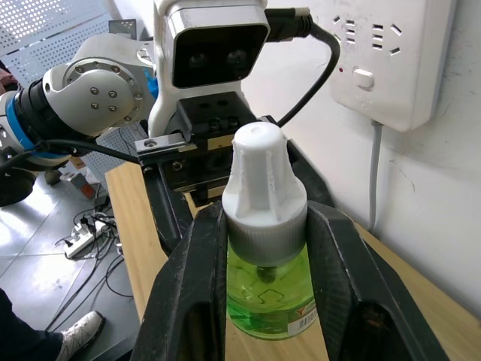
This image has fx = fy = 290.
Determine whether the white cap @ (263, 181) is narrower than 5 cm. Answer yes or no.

Yes.

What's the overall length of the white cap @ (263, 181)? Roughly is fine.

5 cm.

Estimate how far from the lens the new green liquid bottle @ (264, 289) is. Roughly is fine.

10 cm.

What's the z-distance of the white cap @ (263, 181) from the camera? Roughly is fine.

8 cm.

